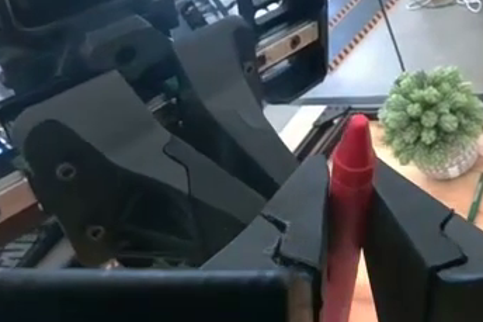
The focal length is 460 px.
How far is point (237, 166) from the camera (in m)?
0.129
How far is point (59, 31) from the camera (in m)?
0.144
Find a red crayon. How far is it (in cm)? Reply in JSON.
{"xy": [353, 155], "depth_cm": 8.6}
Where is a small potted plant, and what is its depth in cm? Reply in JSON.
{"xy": [434, 113], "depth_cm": 56.8}
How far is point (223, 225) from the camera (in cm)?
11.7
